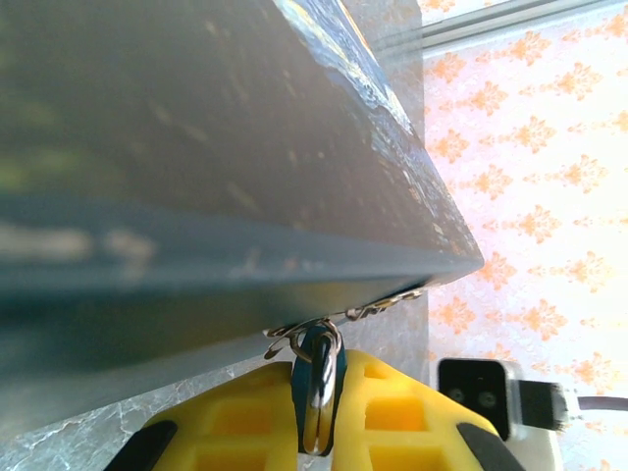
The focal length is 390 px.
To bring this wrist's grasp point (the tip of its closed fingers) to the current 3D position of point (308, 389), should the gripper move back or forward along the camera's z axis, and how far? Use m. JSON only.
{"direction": "back", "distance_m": 0.022}

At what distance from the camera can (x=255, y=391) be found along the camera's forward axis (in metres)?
0.074

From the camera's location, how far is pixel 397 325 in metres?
0.452

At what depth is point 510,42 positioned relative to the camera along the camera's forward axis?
0.625m

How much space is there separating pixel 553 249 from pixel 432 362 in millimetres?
251

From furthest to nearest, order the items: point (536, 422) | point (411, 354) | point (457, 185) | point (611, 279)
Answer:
point (457, 185) → point (611, 279) → point (411, 354) → point (536, 422)

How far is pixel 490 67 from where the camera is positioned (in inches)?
25.16

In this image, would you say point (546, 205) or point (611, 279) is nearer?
point (611, 279)

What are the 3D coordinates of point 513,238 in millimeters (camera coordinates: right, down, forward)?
(317, 4, 596)

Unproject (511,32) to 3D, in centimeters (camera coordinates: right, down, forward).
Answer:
(33.0, -33.2, 62.3)

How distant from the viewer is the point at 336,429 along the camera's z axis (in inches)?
2.42

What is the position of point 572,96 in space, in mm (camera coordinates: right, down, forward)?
(398, -211, 577)

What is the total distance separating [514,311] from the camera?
58.2cm

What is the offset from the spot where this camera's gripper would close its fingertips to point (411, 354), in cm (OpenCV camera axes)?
(13.2, 11.9, 40.6)

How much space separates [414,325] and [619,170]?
0.367 metres

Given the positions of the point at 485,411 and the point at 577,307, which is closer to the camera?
the point at 485,411

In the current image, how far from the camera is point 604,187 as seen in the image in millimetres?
547

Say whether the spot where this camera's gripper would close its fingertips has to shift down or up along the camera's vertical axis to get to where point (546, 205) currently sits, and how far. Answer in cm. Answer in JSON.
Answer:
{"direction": "up", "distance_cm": 8.1}

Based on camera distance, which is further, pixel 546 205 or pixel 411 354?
pixel 546 205

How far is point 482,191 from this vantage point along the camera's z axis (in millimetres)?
626

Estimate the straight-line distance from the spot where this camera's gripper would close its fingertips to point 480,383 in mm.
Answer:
159

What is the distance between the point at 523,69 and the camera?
0.613 metres

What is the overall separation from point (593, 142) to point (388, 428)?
0.656 m

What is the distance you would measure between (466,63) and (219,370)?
671 mm

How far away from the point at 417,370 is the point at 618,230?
34.4cm

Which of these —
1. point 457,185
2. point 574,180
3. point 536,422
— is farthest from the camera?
point 457,185

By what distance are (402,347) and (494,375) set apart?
0.857 feet
